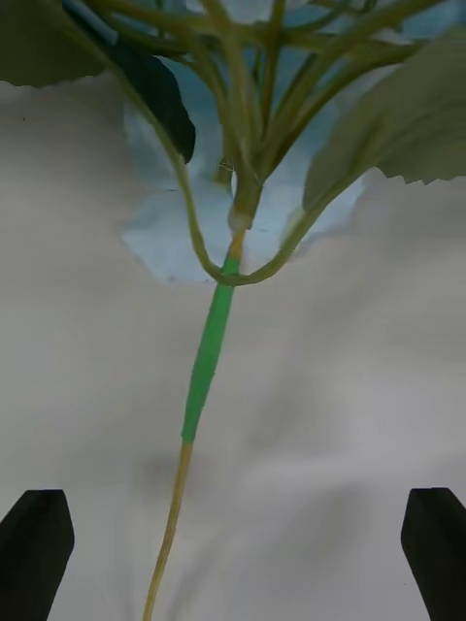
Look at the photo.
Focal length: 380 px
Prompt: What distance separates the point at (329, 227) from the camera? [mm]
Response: 111 millimeters

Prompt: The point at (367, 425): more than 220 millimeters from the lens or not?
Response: No

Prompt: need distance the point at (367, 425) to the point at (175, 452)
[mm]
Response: 64 millimeters

